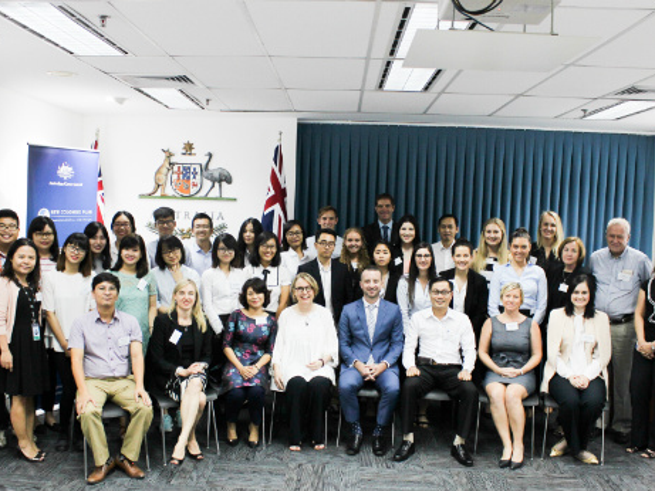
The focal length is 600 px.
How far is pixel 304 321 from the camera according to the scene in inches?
177

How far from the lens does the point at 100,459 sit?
3716mm

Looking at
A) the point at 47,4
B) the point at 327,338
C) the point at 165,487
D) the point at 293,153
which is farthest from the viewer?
the point at 293,153

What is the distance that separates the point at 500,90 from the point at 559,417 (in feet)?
8.21

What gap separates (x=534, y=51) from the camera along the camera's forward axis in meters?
2.62

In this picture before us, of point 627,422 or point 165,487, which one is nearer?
point 165,487

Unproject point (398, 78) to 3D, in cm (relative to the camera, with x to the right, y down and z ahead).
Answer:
(53, -125, 453)

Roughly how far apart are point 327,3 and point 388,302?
96.0 inches

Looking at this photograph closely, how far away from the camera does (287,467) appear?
4.05 m

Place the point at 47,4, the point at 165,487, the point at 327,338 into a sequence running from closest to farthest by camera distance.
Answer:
the point at 47,4 → the point at 165,487 → the point at 327,338

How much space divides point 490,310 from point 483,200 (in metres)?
2.56

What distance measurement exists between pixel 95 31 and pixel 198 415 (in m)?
2.54

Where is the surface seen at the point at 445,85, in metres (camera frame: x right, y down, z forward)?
(0.91, -1.24, 4.73)

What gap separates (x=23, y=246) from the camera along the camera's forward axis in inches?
154

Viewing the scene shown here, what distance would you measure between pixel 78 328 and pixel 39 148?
2060 mm

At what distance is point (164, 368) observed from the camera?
13.6 ft

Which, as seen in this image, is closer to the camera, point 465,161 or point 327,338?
point 327,338

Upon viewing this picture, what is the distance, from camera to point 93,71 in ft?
14.5

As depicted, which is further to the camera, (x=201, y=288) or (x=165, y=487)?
(x=201, y=288)

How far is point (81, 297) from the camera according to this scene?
4.22 metres

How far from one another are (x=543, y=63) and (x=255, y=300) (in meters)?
2.53

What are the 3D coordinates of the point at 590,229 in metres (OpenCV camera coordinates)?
(3.01, -0.19, 7.04)

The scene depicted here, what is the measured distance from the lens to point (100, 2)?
287cm
